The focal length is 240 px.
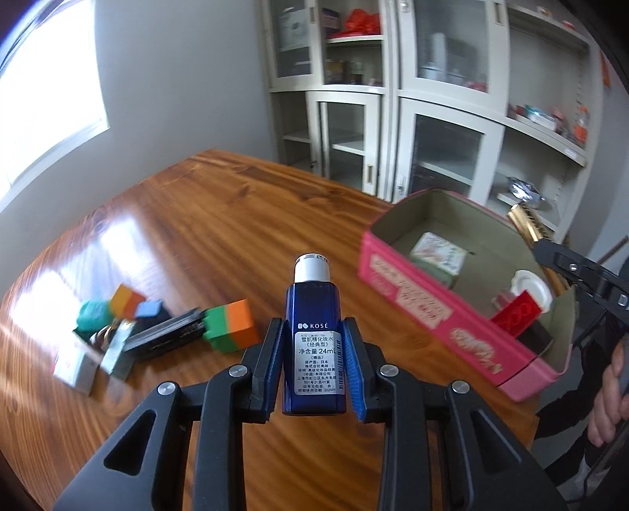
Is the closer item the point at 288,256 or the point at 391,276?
the point at 391,276

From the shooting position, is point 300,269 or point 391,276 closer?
point 300,269

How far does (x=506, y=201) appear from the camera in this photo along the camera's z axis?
718 millimetres

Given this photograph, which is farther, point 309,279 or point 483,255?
point 483,255

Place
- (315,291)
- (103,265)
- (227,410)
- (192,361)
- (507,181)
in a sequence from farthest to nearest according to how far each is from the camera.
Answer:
1. (507,181)
2. (103,265)
3. (192,361)
4. (315,291)
5. (227,410)

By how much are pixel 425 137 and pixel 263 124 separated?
1.00 m

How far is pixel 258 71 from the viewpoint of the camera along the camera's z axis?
1.11 meters

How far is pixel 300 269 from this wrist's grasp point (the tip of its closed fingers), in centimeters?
3.2

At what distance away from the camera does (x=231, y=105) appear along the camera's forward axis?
1139 mm

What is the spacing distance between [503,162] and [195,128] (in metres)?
1.62

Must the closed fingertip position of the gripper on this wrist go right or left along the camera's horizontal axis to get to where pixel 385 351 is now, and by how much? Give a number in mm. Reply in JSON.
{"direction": "right", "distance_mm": 67}

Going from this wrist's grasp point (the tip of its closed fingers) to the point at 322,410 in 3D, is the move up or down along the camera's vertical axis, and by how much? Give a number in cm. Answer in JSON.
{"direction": "down", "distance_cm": 2.7}

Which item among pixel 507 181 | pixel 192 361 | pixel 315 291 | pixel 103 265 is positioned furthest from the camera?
pixel 507 181

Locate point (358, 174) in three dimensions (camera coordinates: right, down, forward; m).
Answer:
(0.273, -0.493, 1.278)

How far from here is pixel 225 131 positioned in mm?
1202

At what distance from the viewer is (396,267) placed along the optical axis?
0.670ft

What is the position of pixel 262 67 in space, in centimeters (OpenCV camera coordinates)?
(-29.6, -120.1, 110.8)

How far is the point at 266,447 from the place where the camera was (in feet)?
0.47

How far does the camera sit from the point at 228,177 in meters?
0.50

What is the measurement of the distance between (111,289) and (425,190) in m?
0.48

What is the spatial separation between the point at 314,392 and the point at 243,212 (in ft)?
1.11

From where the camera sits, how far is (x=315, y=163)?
1341mm

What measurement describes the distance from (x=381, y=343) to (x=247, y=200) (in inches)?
13.00

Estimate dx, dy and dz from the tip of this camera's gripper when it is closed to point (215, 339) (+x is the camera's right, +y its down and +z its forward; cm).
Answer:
(-8.0, 3.1, 5.7)

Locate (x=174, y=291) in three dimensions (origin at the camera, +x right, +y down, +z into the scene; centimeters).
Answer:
(-16.7, 3.6, 26.4)

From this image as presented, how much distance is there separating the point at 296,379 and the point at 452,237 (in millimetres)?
307

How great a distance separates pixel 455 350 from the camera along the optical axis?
18.5cm
